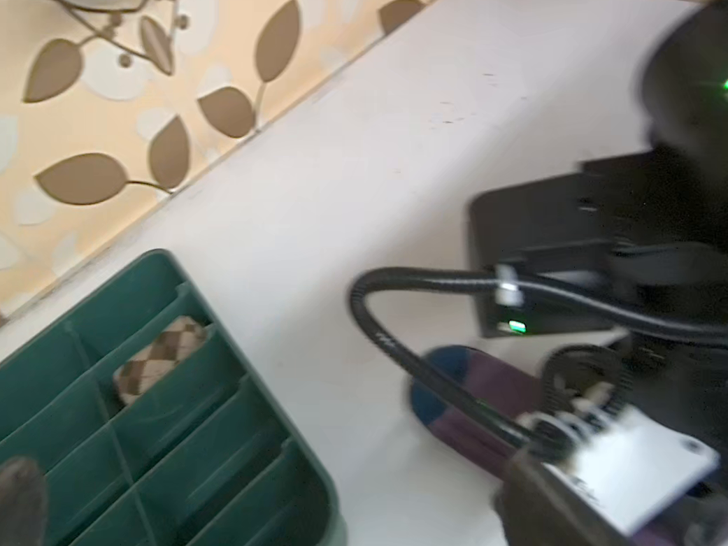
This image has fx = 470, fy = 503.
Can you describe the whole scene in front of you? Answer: A divided organiser with a checked, rolled-up piece of fabric in one compartment sits on a white surface, next to a wall with a leaf pattern. On the right, black robotic equipment with a curved cable and small green lights partly covers a purple and blue item lying on the surface.
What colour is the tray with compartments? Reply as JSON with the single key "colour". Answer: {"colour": "green"}
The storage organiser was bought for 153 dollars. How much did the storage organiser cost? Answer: The storage organiser cost 153 dollars.
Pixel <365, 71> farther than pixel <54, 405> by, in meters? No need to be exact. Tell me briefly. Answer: 0.31 metres more distance.
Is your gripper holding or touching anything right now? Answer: Nothing that can be clearly seen.
